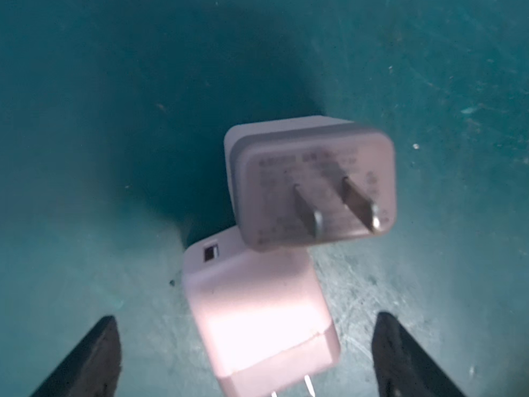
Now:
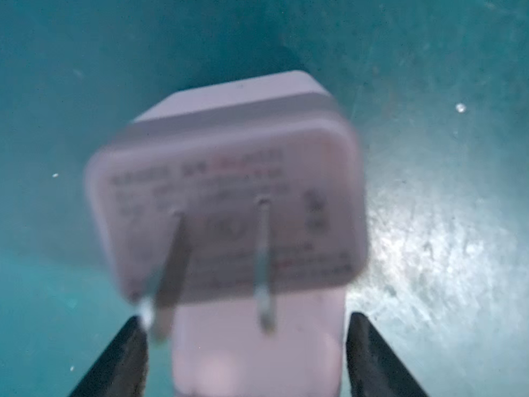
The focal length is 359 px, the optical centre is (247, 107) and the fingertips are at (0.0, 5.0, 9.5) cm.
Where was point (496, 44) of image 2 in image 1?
[434, 107]
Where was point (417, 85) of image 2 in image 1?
[390, 130]
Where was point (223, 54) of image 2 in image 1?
[270, 101]
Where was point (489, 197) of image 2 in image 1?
[433, 207]
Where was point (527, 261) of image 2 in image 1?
[452, 256]
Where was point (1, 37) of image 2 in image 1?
[104, 76]
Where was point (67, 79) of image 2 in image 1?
[151, 111]
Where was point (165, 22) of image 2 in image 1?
[232, 76]
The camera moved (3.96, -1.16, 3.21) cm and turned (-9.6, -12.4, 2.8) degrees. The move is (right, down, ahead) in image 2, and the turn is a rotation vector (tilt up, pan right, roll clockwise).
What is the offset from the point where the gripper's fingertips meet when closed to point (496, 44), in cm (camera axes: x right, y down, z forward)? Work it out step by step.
In image 1: (434, 107)
Lens distortion: small
Corrected for the turn = (434, 107) rotated by (9.6, 12.4, -2.8) degrees = (550, 28)
Shift in x = 550 - 496 = 54 px
Pixels from centre = 550 - 247 = 303 px
Depth = (focal length × move right - pixels from centre × move ahead) / shift = (359 × 3.96 - 303 × 3.21) / 54 = (1421.64 - 972.63) / 54 = 449.01 / 54 = 8.3 cm
Right of the camera = (x - centre x) × depth / focal length = (496 - 247) × 8.3 / 359 = 5.8 cm
Down from the camera = (y - centre y) × depth / focal length = (44 - 107) × 8.3 / 359 = -1.5 cm
Offset = (right, down, depth) - fingertips = (5.8, -1.5, 8.3) - (0.0, 5.0, 9.5) = (5.8, -6.5, -1.2) cm
Between the fingers? no
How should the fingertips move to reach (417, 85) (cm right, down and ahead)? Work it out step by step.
In image 1: (390, 130)
Lens distortion: small
Corrected for the turn = (390, 130) rotated by (9.6, 12.4, -2.8) degrees = (491, 59)
Shift in x = 491 - 417 = 74 px
Pixels from centre = 491 - 247 = 244 px
Depth = (focal length × move right - pixels from centre × move ahead) / shift = (359 × 3.96 - 244 × 3.21) / 74 = (1421.64 - 783.24) / 74 = 638.4 / 74 = 8.6 cm
Right of the camera = (x - centre x) × depth / focal length = (417 - 247) × 8.6 / 359 = 4.1 cm
Down from the camera = (y - centre y) × depth / focal length = (85 - 107) × 8.6 / 359 = -0.5 cm
Offset = (right, down, depth) - fingertips = (4.1, -0.5, 8.6) - (0.0, 5.0, 9.5) = (4.1, -5.5, -0.9) cm
Between the fingers? no
